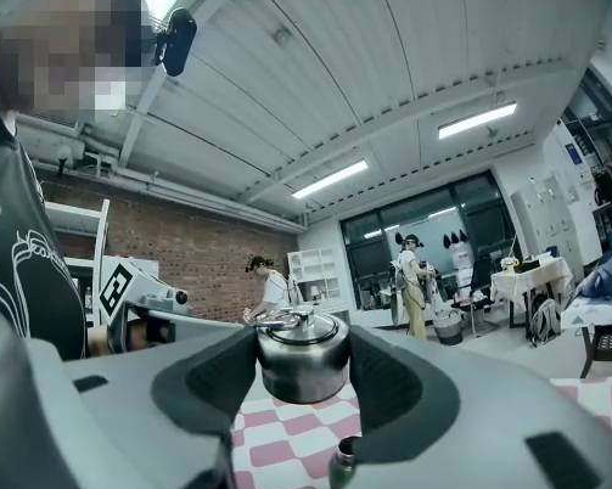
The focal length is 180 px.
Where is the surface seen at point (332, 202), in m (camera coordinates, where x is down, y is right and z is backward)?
(-0.963, 0.616, -4.122)

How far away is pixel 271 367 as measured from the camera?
8.3 cm

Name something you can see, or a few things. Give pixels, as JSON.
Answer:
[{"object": "lid", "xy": [306, 327]}, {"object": "bottle", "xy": [343, 466]}]

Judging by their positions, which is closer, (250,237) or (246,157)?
(246,157)

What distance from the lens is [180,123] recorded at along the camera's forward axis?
150.6 cm

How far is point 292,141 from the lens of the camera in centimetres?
214.5

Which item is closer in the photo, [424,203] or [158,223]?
[158,223]

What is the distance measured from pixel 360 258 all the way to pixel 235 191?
9.853 feet

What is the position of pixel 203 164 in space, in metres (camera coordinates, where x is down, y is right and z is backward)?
(-1.100, -1.413, -2.213)

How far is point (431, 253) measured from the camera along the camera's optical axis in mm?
3308

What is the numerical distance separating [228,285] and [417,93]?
3.641 meters

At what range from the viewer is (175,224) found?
2.226 metres

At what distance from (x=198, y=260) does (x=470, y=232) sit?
4.780 metres

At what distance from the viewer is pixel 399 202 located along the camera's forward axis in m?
3.733

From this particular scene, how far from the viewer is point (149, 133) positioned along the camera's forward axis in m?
1.463

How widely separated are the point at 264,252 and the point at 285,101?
266.2 cm

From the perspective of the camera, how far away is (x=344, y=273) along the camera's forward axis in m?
3.932

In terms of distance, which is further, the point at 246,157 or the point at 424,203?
the point at 424,203
